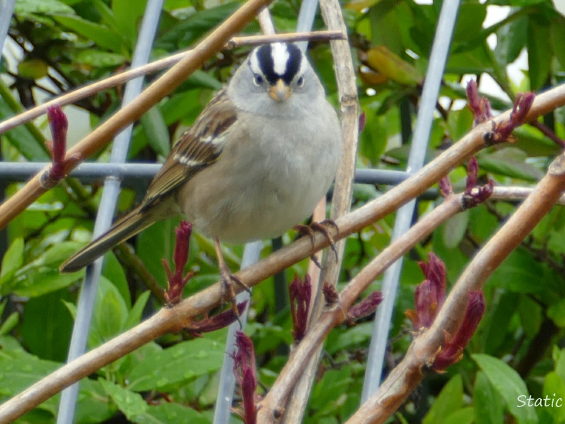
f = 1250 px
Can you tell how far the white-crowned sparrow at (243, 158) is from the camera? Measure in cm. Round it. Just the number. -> 57
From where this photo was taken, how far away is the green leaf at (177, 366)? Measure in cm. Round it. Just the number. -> 53
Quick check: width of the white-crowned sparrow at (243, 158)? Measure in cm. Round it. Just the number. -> 7
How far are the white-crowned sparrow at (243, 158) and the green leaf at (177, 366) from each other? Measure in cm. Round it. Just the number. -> 10
